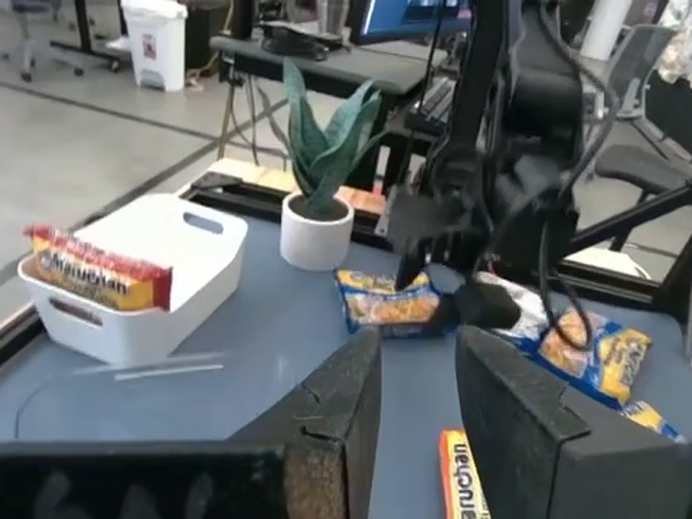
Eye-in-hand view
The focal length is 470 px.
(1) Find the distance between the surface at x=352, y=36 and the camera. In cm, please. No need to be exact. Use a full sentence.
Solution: From the lens, the surface at x=352, y=36 is about 86 centimetres away.
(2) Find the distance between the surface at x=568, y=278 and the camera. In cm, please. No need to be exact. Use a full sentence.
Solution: From the lens, the surface at x=568, y=278 is about 70 centimetres away.
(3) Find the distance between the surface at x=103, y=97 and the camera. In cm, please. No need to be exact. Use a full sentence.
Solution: From the lens, the surface at x=103, y=97 is about 351 centimetres away.
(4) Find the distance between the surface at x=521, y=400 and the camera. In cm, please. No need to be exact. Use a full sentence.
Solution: From the lens, the surface at x=521, y=400 is about 7 centimetres away.
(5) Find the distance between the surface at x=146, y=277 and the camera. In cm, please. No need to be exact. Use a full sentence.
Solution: From the lens, the surface at x=146, y=277 is about 41 centimetres away.
